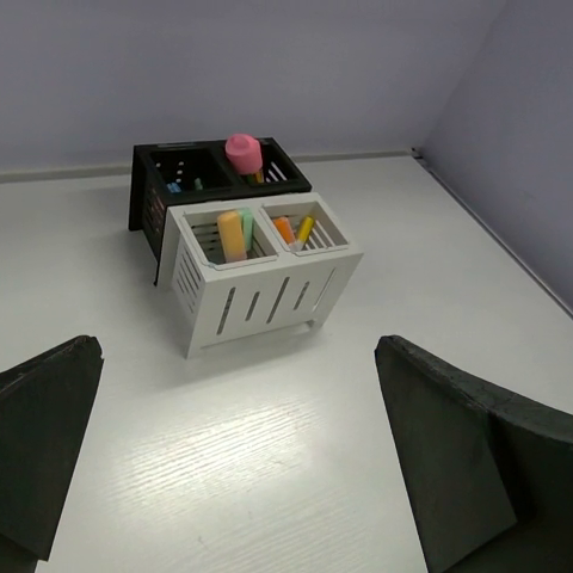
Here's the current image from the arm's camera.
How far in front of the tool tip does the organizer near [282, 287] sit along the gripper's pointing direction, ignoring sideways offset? ~231 mm
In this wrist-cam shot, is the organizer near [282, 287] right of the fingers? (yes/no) yes
